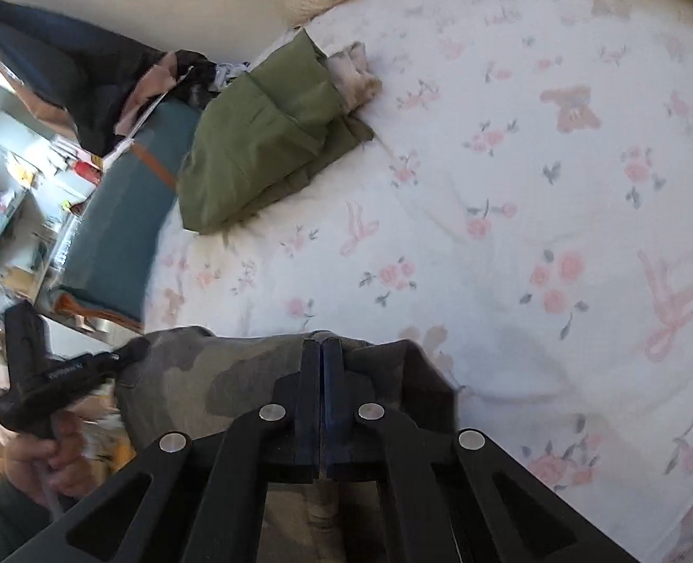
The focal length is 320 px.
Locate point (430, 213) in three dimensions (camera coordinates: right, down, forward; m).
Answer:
(0.069, -0.055, 0.255)

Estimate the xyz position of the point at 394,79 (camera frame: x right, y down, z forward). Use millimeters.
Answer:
(65, -253, 348)

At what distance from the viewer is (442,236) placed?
24.0 cm

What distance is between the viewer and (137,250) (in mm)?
555

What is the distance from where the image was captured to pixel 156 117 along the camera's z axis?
0.780 meters

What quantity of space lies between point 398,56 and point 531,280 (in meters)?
0.366

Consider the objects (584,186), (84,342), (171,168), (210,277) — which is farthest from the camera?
(84,342)

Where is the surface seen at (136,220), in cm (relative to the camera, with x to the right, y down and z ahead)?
(-45.0, -12.8, 58.0)

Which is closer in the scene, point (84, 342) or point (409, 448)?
point (409, 448)

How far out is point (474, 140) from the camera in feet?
0.812

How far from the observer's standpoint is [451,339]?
208 mm

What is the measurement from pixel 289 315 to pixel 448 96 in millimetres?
281

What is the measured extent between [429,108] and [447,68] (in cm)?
7.0

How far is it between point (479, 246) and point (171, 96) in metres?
1.125

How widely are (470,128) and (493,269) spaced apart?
0.140 metres

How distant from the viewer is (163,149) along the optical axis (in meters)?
0.752

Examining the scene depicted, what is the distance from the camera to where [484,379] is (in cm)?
18.3

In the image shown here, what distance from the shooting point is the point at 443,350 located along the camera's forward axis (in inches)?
8.19

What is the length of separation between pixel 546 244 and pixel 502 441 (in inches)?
5.02

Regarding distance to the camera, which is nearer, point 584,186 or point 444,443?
point 444,443

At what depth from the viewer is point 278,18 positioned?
987 mm

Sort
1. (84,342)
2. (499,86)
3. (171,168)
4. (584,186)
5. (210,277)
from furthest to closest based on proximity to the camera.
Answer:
1. (84,342)
2. (171,168)
3. (210,277)
4. (499,86)
5. (584,186)

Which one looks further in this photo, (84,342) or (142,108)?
(84,342)
